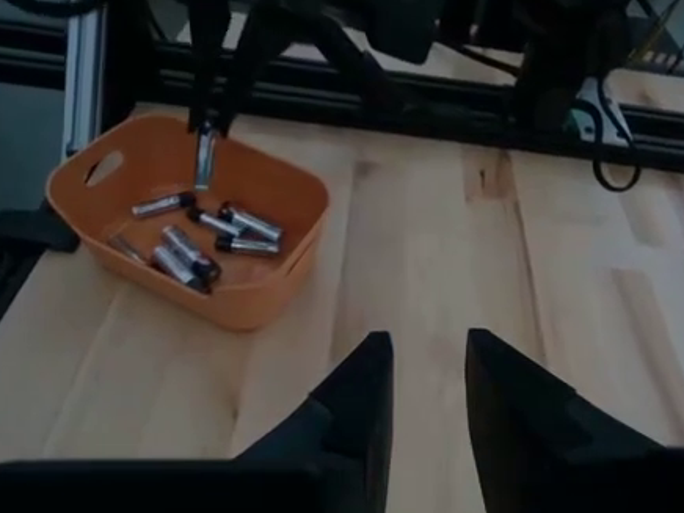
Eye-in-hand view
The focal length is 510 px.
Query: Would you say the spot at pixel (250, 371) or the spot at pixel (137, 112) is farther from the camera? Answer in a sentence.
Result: In terms of distance to the camera, between the spot at pixel (250, 371) and the spot at pixel (137, 112) the larger belongs to the spot at pixel (137, 112).
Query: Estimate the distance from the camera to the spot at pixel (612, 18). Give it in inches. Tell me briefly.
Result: The spot at pixel (612, 18) sits 14.4 inches from the camera.
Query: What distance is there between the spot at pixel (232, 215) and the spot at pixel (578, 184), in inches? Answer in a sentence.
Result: In the real scene, the spot at pixel (232, 215) and the spot at pixel (578, 184) are separated by 11.6 inches, point to point.
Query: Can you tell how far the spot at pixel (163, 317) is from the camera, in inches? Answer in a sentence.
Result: The scene depth at the spot at pixel (163, 317) is 12.6 inches.
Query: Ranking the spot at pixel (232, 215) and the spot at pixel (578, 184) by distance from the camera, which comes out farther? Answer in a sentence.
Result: Between the spot at pixel (578, 184) and the spot at pixel (232, 215), the one that lies farther from the camera is the spot at pixel (578, 184).
